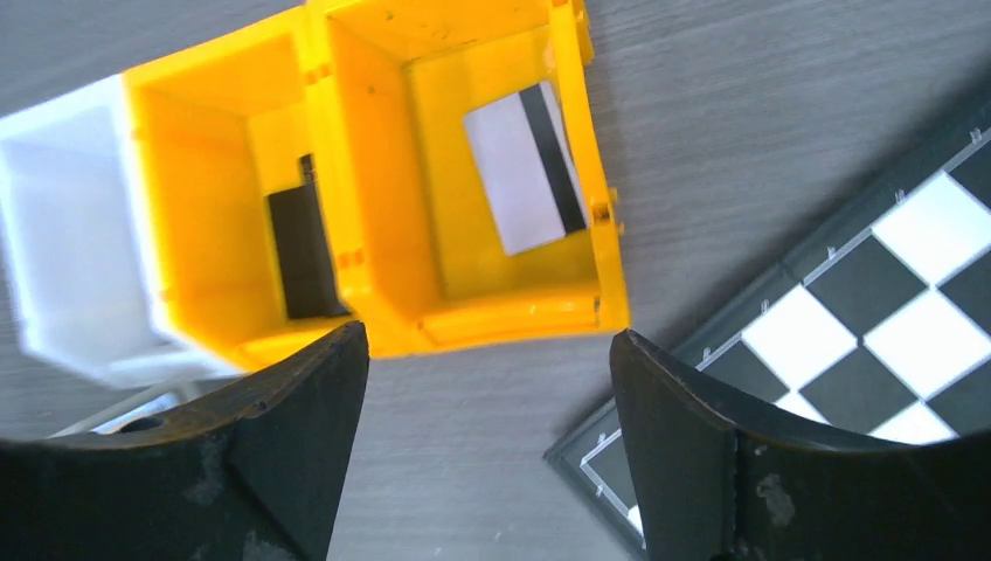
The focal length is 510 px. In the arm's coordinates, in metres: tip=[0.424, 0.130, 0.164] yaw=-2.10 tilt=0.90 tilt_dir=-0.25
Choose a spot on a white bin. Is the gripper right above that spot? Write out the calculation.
White bin: at (81, 262)
Spot straight below the gripper: (560, 310)
Offset right in the image ~ -0.326 m
Offset up in the image ~ 0.023 m
Image right, in the arm's axes = (cos(yaw), sin(yaw)) = (cos(-2.10), sin(-2.10)) = (-0.505, -0.863)
Image up, in the arm's axes = (-sin(yaw), cos(yaw)) = (0.863, -0.505)
Move = offset right * image right + offset up * image up = -0.326 * (-0.505, -0.863) + 0.023 * (0.863, -0.505) = (0.184, 0.270) m
New position = tip + move = (0.424, 0.130) + (0.184, 0.270) = (0.608, 0.400) m
Distance to move = sqrt(0.184**2 + 0.270**2) = 0.327 m
Lined up (within 0.02 m)? 0.327 >= 0.02, so no
